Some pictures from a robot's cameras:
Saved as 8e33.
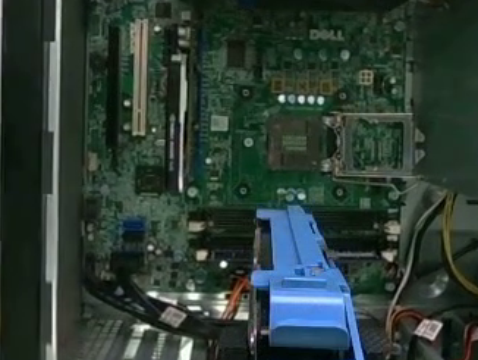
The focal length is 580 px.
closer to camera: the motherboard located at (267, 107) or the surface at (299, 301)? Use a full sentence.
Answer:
For the motherboard located at (267, 107) versus the surface at (299, 301), closer to the camera is the surface at (299, 301).
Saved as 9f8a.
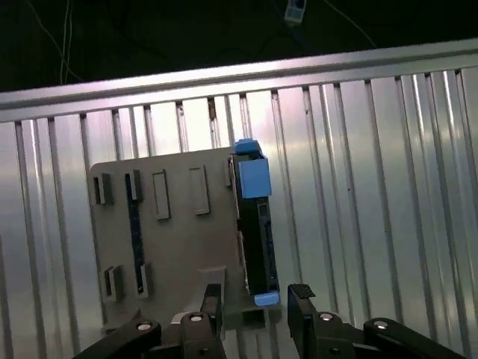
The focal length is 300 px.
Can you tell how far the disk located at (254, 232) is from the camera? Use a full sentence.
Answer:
From the lens, the disk located at (254, 232) is about 21.0 cm away.
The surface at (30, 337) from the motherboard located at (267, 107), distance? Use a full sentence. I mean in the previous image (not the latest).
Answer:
distance from the surface at (30, 337) to the motherboard located at (267, 107) is roughly 23.4 cm
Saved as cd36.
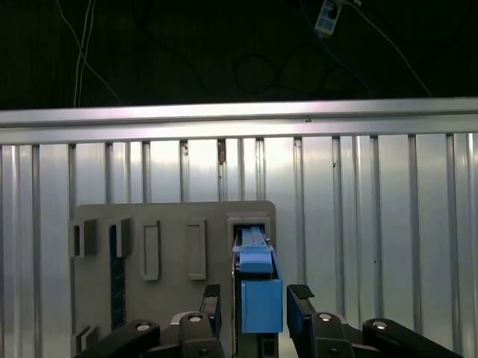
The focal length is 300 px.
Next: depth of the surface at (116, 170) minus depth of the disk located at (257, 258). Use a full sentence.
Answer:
How much farther the surface at (116, 170) is than the disk located at (257, 258) from the camera: 16.3 cm.
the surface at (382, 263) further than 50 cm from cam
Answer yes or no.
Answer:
no
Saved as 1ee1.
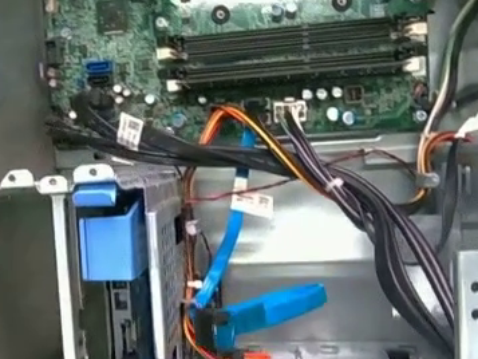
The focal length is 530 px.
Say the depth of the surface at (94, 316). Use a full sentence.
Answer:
The distance between the lens and the surface at (94, 316) is 22.1 cm.
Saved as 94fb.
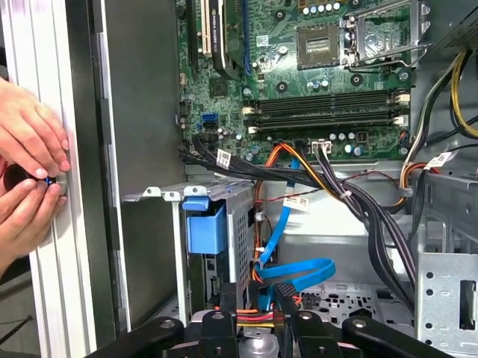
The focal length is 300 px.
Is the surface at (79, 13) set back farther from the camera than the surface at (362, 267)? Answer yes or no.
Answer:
no
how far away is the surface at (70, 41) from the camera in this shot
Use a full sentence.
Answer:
The surface at (70, 41) is at a depth of 20.0 cm.
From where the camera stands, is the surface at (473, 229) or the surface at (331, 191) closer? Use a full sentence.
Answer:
From the camera's viewpoint, the closer of the surface at (473, 229) and the surface at (331, 191) is the surface at (473, 229).
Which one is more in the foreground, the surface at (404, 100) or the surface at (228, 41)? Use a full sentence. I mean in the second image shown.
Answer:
Measured from the camera, the closer of the surface at (404, 100) and the surface at (228, 41) is the surface at (404, 100).
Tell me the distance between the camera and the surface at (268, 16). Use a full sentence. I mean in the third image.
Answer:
The range from the camera to the surface at (268, 16) is 113.6 cm.
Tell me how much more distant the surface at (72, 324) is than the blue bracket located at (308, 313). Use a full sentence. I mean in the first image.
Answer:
Relative to the blue bracket located at (308, 313), the surface at (72, 324) is further back by 28.7 cm.
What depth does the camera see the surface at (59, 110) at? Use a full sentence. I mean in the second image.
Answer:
The camera is separated from the surface at (59, 110) by 36.4 cm.
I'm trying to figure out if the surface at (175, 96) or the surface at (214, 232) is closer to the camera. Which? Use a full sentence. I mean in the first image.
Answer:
Of the surface at (175, 96) and the surface at (214, 232), the one in front from the camera's view is the surface at (175, 96).
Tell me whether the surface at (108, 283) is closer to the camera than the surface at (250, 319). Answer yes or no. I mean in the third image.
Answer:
no
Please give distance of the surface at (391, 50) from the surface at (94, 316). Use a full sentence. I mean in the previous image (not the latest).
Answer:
The surface at (94, 316) lies at a distance from the surface at (391, 50) of about 23.3 cm.
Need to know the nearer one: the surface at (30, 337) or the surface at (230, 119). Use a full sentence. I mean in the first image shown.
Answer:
Of the two, the surface at (30, 337) and the surface at (230, 119), the one nearest the camera is the surface at (30, 337).
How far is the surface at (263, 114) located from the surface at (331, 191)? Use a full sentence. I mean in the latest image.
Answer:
distance from the surface at (263, 114) to the surface at (331, 191) is roughly 11.5 cm
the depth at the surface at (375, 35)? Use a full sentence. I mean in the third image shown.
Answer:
The surface at (375, 35) is at a depth of 113.0 cm.
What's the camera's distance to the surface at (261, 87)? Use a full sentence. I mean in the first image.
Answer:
The z-distance from the camera to the surface at (261, 87) is 44.3 cm.
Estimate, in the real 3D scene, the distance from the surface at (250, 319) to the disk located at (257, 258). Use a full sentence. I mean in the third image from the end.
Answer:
Measured point to point, the surface at (250, 319) and the disk located at (257, 258) are 3.1 cm apart.
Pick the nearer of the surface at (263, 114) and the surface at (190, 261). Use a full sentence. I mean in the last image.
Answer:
From the camera's viewpoint, the closer of the surface at (263, 114) and the surface at (190, 261) is the surface at (190, 261).
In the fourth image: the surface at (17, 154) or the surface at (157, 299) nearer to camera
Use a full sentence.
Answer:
When the surface at (17, 154) and the surface at (157, 299) are compared by distance to the camera, the closer is the surface at (157, 299).
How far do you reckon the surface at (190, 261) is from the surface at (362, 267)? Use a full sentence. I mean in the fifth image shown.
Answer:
Measured point to point, the surface at (190, 261) and the surface at (362, 267) are 21.1 cm apart.
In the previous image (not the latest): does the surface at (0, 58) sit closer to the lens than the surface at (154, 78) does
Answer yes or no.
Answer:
yes
